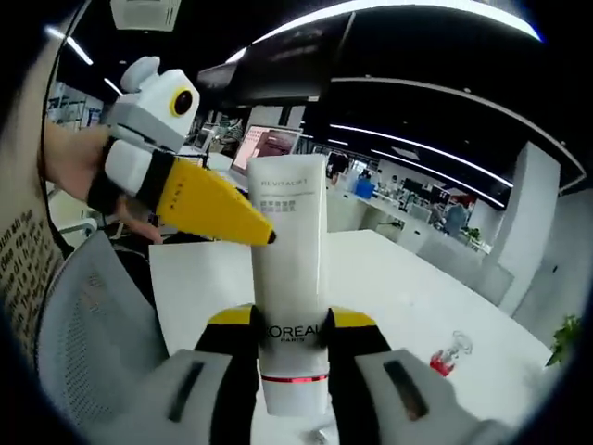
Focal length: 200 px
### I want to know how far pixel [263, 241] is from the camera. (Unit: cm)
Around 9.6 cm.

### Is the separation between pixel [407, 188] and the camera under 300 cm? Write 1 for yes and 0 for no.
0

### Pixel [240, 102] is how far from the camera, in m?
Approximately 0.638 m.

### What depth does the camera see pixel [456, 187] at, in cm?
Around 401.1 cm.

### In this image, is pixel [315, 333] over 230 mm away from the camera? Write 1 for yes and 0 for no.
0

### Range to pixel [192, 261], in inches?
Roughly 16.5 in from the viewpoint.

